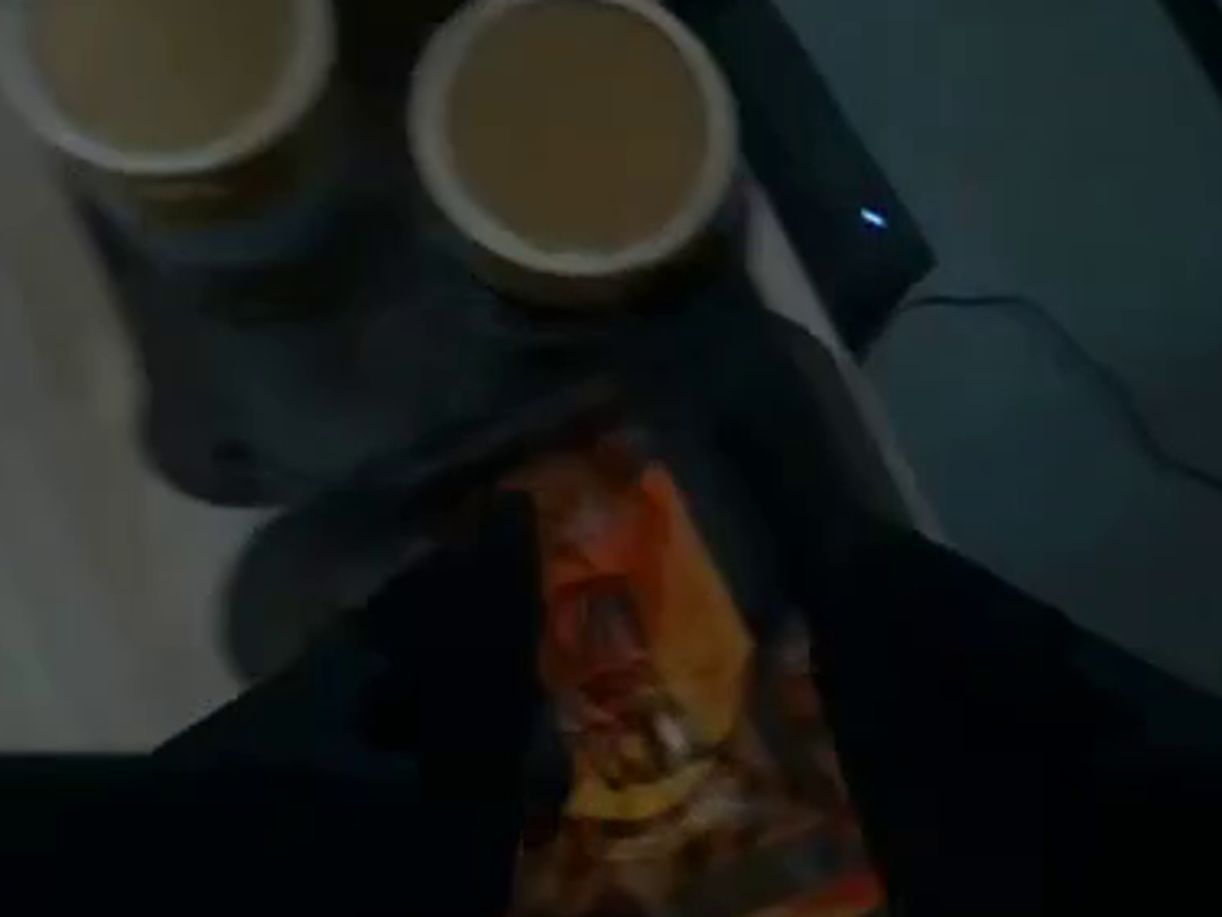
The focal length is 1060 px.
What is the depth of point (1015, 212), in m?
1.269
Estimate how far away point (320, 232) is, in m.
0.238
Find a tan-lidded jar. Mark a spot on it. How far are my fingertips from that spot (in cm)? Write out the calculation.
Where the fingertips would meet: at (685, 537), depth: about 10.9 cm
Tan-lidded jar: at (570, 102), depth: about 19.7 cm
Forward = object depth - fingertip depth = 19.7 - 10.9 = 8.8 cm
Right of the fingertips: about -1.3 cm
Down from the fingertips: about -6.5 cm
Total distance = sqrt(forward^2 + right^2 + down^2) = sqrt(8.8^2 + (-1.3)^2 + (-6.5)^2) = 11.0 cm
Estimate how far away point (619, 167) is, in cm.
19.5
